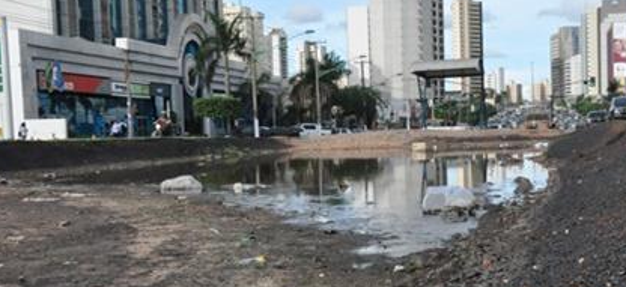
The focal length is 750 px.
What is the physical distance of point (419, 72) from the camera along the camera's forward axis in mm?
52222

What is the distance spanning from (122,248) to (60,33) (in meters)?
57.2

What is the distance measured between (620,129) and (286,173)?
12691 millimetres

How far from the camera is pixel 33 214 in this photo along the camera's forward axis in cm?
1455

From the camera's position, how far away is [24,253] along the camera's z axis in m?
10.2

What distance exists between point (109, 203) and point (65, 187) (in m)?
6.61

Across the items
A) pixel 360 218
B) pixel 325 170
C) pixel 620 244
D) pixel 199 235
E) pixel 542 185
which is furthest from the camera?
pixel 325 170

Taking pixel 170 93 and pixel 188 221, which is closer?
pixel 188 221

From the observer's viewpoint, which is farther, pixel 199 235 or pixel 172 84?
pixel 172 84

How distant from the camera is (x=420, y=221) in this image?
525 inches

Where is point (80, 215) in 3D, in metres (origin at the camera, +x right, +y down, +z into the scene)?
(-4.32, 1.35, 14.46)

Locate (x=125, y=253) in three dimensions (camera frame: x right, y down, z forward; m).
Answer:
(-2.47, 1.46, 10.21)

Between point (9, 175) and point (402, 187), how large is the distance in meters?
14.5

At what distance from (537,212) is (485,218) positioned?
98 centimetres

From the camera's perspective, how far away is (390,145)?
50.7m

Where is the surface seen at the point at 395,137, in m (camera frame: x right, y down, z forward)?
(5.69, -0.42, 51.85)

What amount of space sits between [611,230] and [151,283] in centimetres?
483

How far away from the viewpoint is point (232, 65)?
260ft

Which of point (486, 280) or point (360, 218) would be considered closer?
point (486, 280)

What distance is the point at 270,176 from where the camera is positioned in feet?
89.4

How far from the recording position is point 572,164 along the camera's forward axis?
67.1 feet

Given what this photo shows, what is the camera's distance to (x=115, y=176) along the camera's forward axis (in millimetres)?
28402

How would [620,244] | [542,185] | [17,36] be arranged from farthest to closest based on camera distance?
1. [17,36]
2. [542,185]
3. [620,244]
